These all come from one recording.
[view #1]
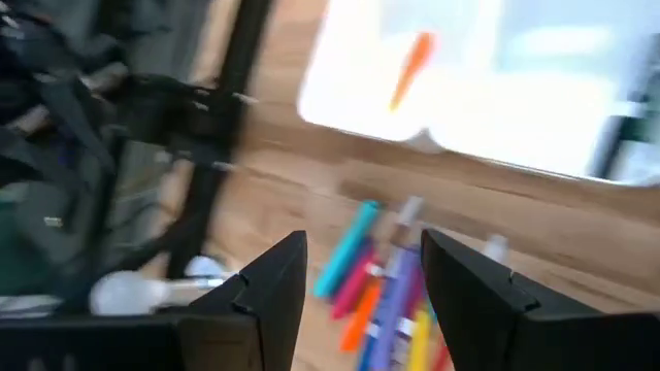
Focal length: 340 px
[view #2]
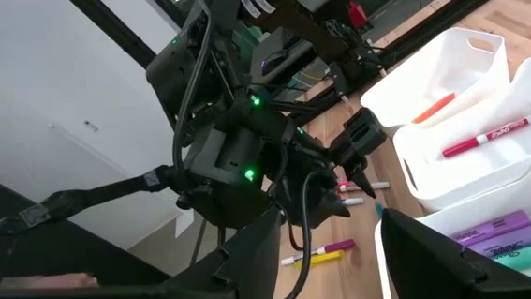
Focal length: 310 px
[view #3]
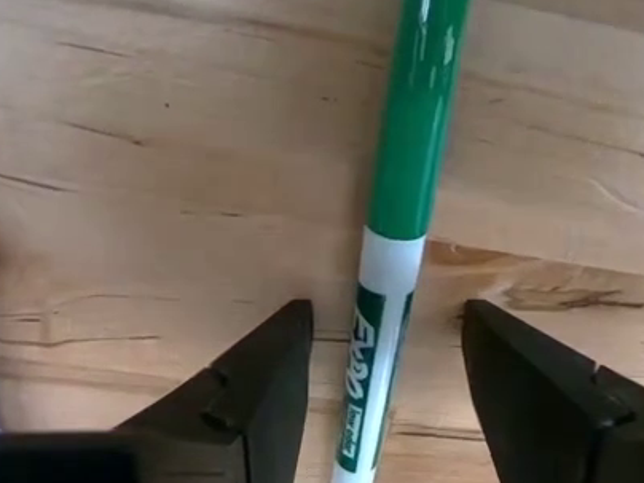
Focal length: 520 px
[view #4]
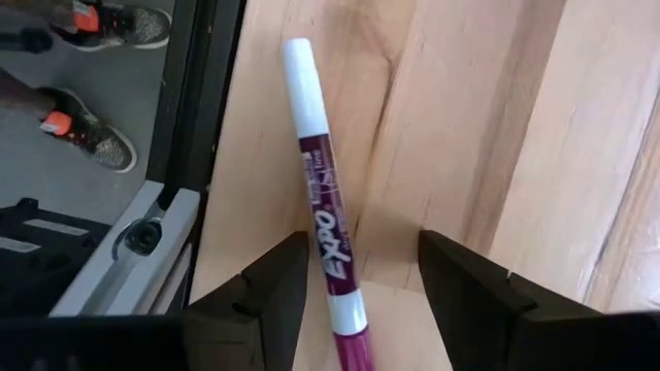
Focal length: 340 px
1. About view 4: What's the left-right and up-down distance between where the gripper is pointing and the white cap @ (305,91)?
0.019 m left; 0.048 m up
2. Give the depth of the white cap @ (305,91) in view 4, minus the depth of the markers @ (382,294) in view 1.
-0.233 m
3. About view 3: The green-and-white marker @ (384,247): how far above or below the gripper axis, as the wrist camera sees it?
0.022 m up
